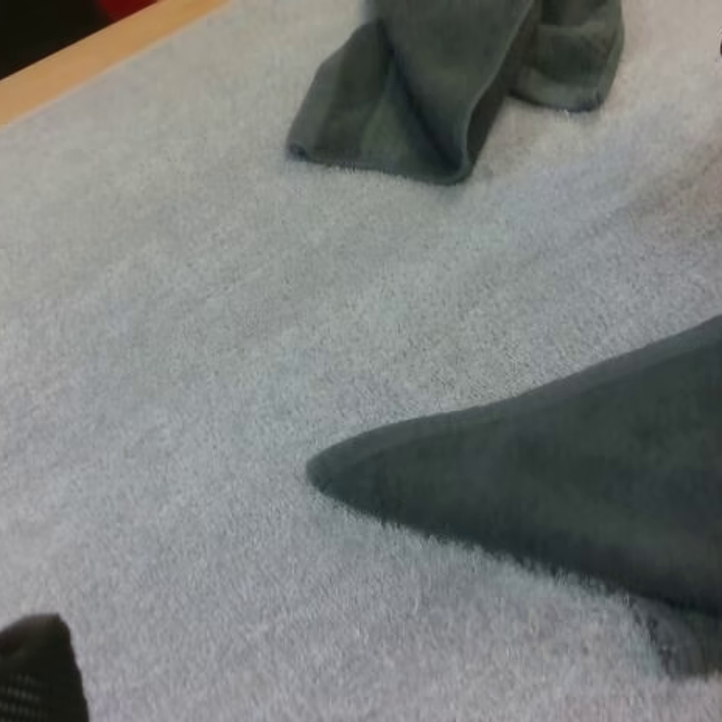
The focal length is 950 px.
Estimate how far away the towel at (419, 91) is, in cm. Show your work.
True size ≈ 17.5 cm
Edges: (308, 91), (607, 91)
Apparent size = 607 − 308 = 299 px
Distance = focal length × true size ÷ apparent size = 950 × 17.5 ÷ 299 = 55.6 cm
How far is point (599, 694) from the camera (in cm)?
36.8
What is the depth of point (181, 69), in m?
0.584
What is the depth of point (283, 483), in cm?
42.3
